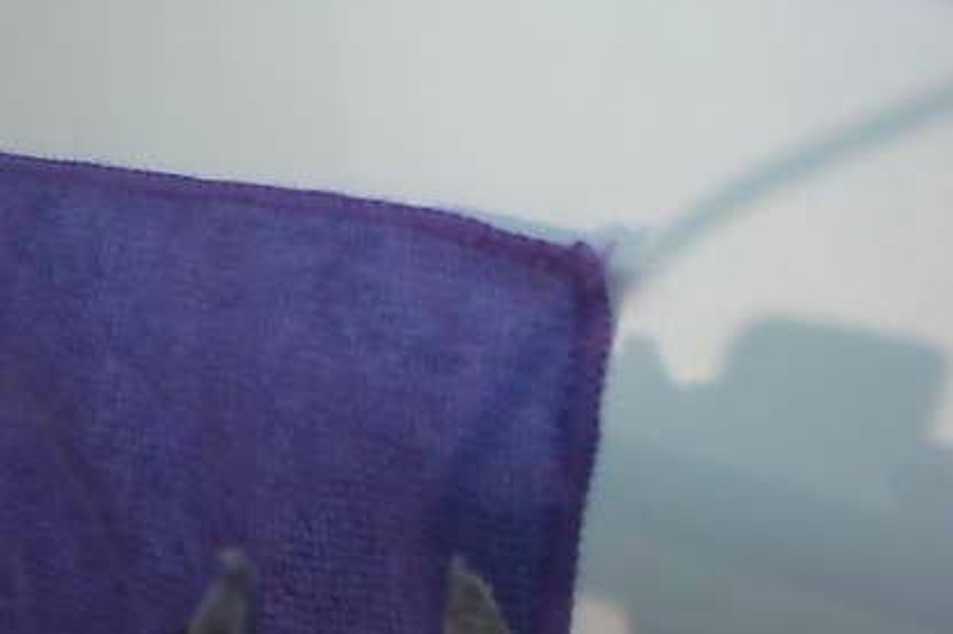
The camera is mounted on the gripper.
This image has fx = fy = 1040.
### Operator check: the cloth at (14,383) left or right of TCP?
Easy: left.

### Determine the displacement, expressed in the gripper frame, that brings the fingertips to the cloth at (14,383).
It's 7.7 cm left, 5.8 cm down and 8.6 cm forward.

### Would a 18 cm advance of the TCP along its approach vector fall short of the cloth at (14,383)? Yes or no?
No.

